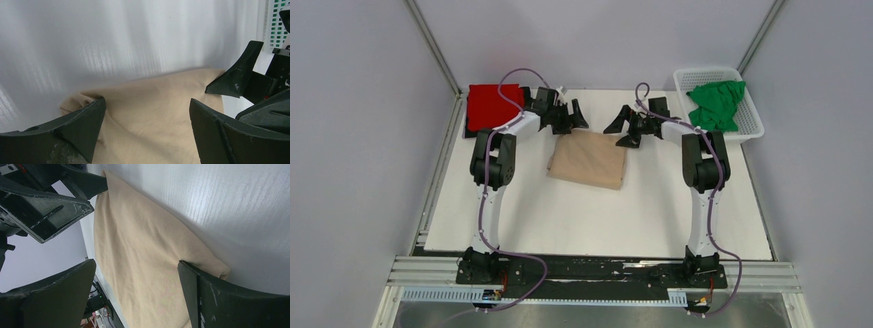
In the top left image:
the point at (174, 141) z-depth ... 223 millimetres
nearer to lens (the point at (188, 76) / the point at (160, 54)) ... The point at (160, 54)
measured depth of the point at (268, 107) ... 161 millimetres
